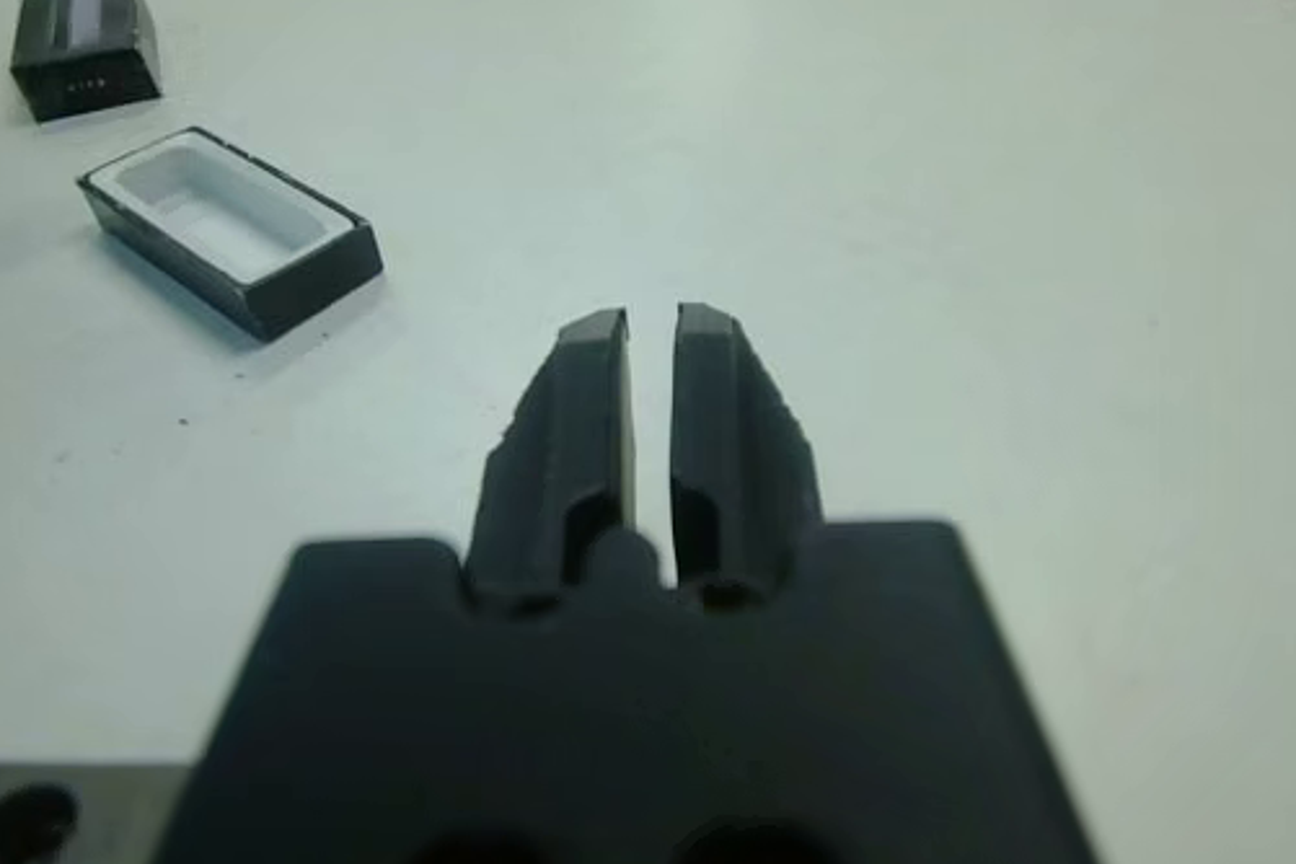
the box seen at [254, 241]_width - 53 mm
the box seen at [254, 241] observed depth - 278 mm
